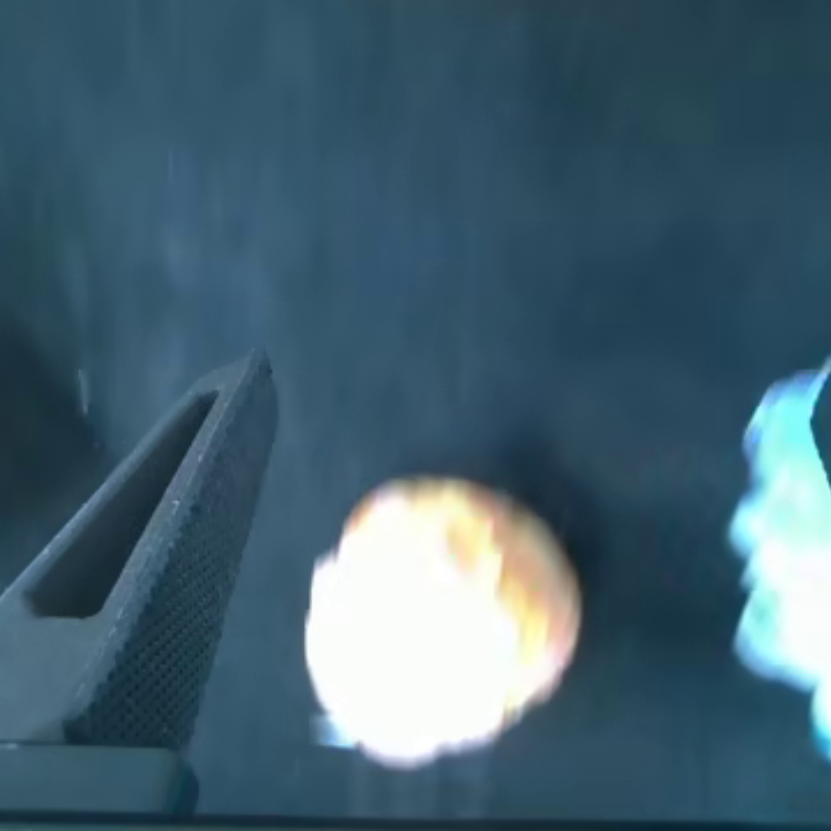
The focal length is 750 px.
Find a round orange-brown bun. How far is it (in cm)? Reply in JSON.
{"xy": [444, 599], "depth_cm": 19.3}
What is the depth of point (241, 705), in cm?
26.8
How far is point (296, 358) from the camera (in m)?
0.22
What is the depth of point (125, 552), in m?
0.09
